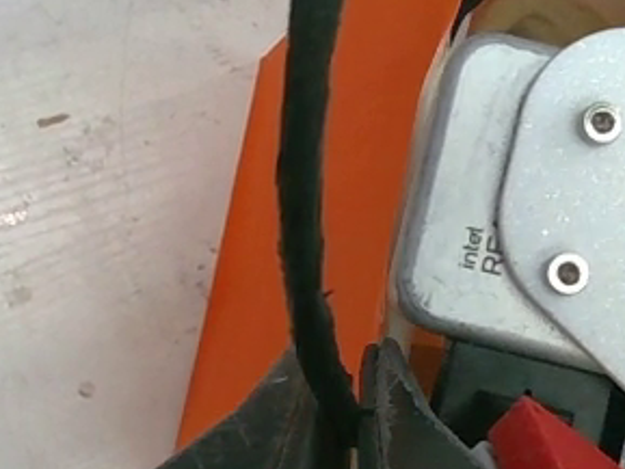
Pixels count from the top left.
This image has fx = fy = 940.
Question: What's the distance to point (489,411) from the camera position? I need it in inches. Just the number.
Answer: 4.8

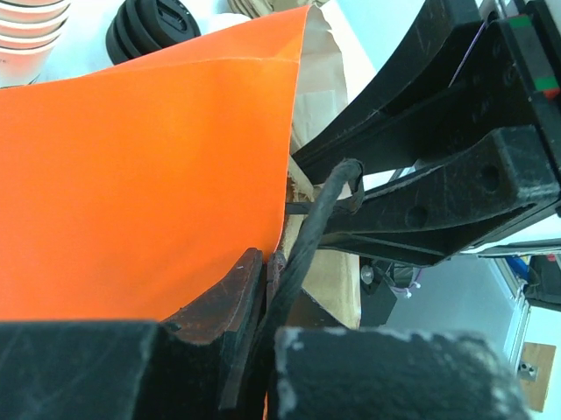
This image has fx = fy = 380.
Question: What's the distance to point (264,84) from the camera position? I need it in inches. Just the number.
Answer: 6.0

